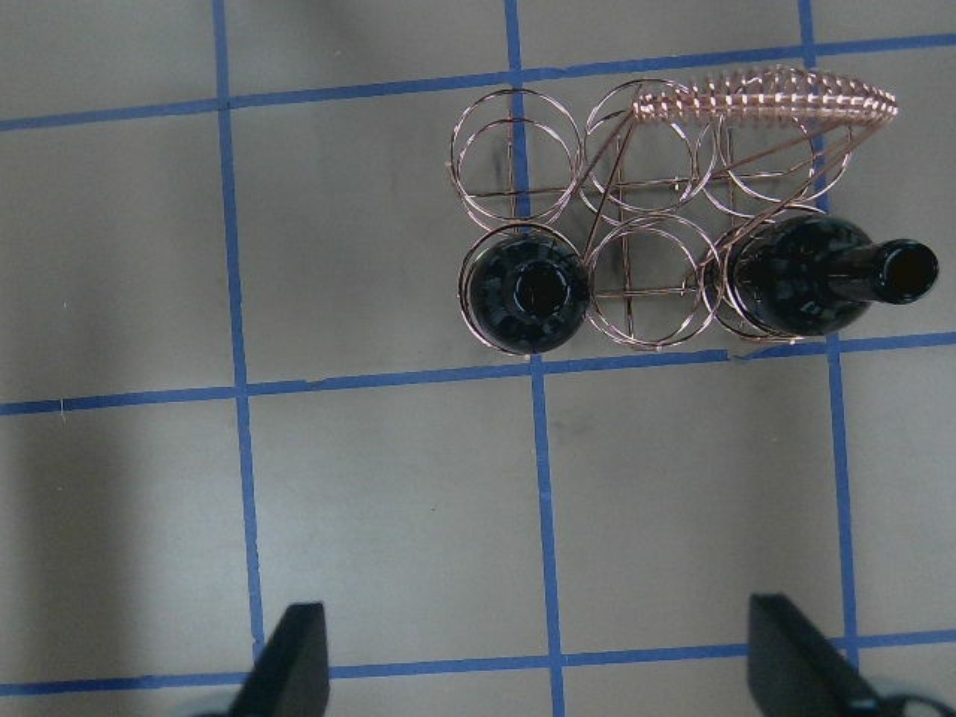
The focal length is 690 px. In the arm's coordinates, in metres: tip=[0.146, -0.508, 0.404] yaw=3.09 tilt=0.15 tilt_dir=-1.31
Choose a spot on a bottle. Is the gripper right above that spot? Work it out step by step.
Bottle: at (804, 277)
Spot straight below the gripper: (522, 454)
Gap right in the picture ≈ 0.159 m
Gap up in the picture ≈ 0.113 m
Picture right, in the arm's axes = (cos(yaw), sin(yaw)) = (cos(3.09), sin(3.09)) = (-0.999, 0.052)
Picture up, in the arm's axes = (-sin(yaw), cos(yaw)) = (-0.052, -0.999)
Move = gap right × picture right + gap up × picture up = 0.159 × (-0.999, 0.052) + 0.113 × (-0.052, -0.999) = (-0.165, -0.105) m
New position = tip + move = (0.146, -0.508) + (-0.165, -0.105) = (-0.019, -0.613) m
Length of the move = √((-0.165)² + (-0.105)²) = 0.196 m
Lined up (within 0.02 m)? 0.196 ≥ 0.02, so no
